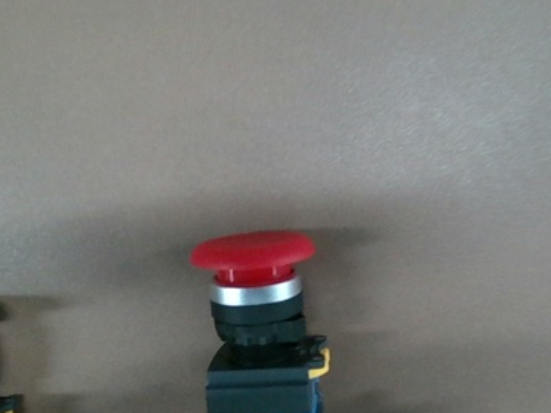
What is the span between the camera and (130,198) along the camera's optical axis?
0.19 meters

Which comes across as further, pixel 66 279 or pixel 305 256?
pixel 66 279

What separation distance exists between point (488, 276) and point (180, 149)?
116 mm

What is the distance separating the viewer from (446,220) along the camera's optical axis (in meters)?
0.18

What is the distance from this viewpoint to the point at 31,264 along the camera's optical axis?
0.20 meters

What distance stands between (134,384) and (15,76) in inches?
4.65

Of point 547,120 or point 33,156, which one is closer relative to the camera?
point 547,120

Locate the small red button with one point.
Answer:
(254, 358)

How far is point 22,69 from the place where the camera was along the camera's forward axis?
19.6 cm

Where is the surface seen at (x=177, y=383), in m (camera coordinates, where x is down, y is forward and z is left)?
(0.065, 0.195, 0.036)

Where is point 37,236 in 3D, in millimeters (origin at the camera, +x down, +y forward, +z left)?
(11, 199, 86)

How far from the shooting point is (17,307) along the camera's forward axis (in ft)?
0.66

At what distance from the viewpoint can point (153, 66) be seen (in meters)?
0.19

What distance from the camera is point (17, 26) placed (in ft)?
0.64

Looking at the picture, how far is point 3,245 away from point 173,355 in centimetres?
7.4

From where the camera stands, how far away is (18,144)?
19.8cm

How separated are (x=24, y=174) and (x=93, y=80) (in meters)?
0.04
